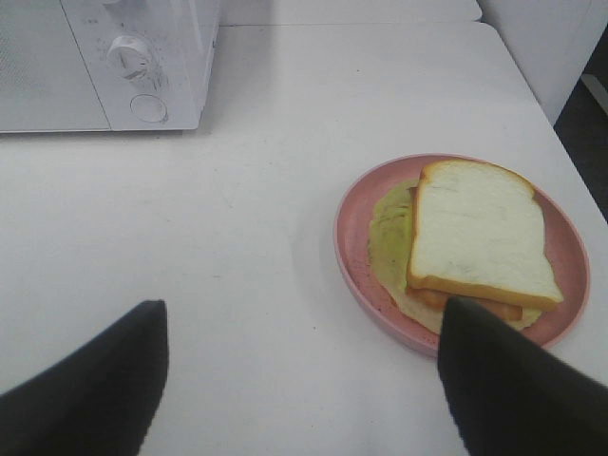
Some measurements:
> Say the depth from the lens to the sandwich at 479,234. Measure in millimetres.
381mm
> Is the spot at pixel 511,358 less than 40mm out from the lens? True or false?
false
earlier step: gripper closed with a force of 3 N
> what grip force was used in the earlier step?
3 N
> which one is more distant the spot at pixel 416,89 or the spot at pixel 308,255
the spot at pixel 416,89
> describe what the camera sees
A sandwich with lettuce sits on a round pink plate on a white tabletop, with part of a grey appliance-like object at the top left and dark gripper fingers at the bottom.
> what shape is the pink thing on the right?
round
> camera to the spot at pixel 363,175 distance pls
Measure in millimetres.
448mm
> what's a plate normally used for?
holding or serving food
